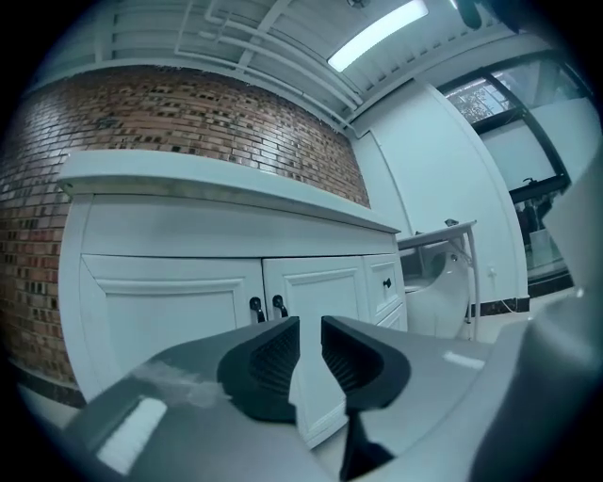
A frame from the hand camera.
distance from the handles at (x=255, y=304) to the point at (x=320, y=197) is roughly 23.8 centimeters
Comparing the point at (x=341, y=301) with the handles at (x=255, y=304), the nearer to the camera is the handles at (x=255, y=304).
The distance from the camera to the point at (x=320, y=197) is 29.2 centimeters.
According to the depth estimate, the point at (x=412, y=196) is 118.4 centimeters from the camera.
